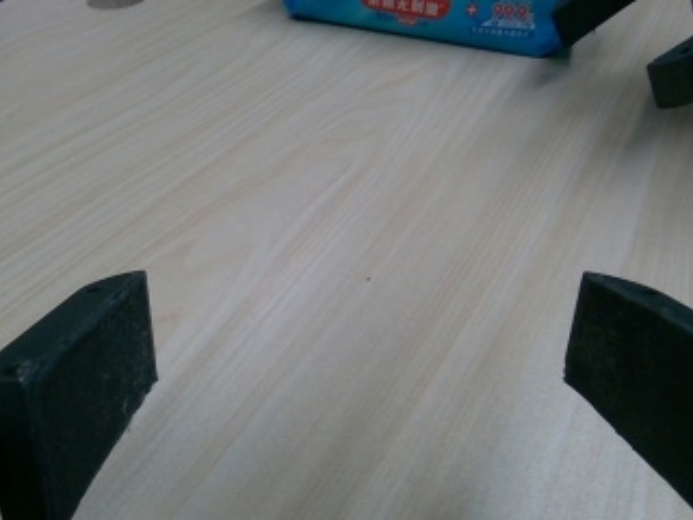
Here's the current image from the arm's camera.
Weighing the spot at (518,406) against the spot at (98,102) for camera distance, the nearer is the spot at (518,406).
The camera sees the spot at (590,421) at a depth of 14.7 cm.
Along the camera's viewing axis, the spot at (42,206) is 20.8 cm out.
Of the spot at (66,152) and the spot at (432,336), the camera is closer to the spot at (432,336).
